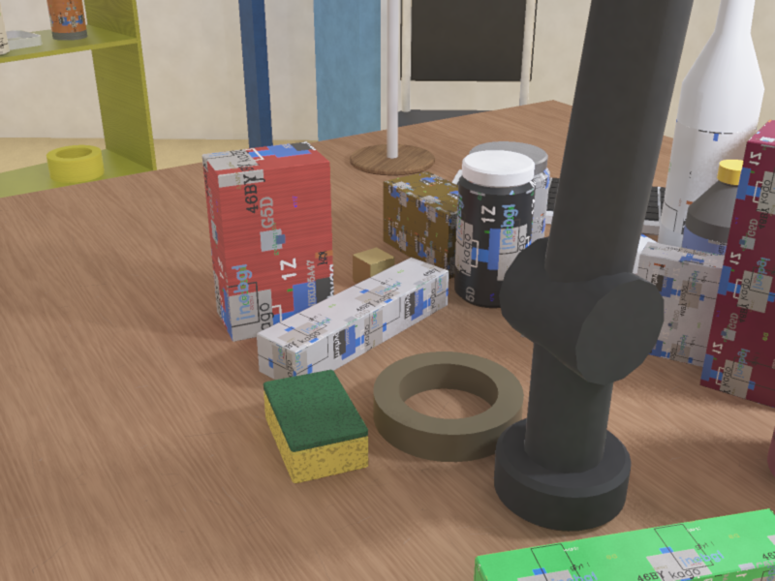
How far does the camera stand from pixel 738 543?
1.626ft

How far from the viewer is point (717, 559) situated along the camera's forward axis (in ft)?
1.590

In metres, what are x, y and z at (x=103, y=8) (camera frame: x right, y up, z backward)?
(-0.607, 0.603, -1.859)

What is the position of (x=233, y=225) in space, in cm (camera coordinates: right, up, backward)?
(-12.8, 5.5, -72.7)

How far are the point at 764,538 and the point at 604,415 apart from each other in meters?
0.113

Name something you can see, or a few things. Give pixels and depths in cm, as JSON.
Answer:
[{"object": "block", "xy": [370, 263], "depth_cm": 85.0}, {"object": "box", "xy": [268, 233], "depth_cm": 74.3}]

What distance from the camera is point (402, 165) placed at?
1186 mm

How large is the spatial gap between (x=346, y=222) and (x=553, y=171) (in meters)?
0.329

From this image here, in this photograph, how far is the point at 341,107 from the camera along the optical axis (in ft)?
10.810

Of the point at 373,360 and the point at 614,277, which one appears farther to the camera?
the point at 373,360

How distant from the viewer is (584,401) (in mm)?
533

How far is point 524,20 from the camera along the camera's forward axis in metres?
2.696

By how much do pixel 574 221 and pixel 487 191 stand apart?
292mm

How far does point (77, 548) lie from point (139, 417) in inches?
5.54

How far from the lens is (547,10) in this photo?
3801 millimetres

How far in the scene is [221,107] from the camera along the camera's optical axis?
13.233 ft

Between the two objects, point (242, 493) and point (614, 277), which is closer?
point (614, 277)

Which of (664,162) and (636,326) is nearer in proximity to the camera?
(636,326)
